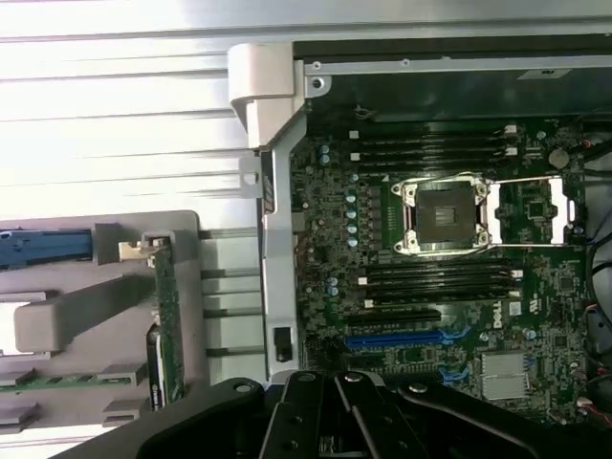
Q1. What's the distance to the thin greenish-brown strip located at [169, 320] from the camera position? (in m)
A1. 0.319 meters

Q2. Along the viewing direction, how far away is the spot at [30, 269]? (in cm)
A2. 36.2 centimeters

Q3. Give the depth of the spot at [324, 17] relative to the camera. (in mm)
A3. 365 millimeters

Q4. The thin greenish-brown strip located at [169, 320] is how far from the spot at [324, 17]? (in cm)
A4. 31.9 centimeters

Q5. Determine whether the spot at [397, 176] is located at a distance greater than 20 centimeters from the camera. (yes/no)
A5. yes

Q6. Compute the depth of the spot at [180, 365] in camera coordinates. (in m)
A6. 0.341 meters

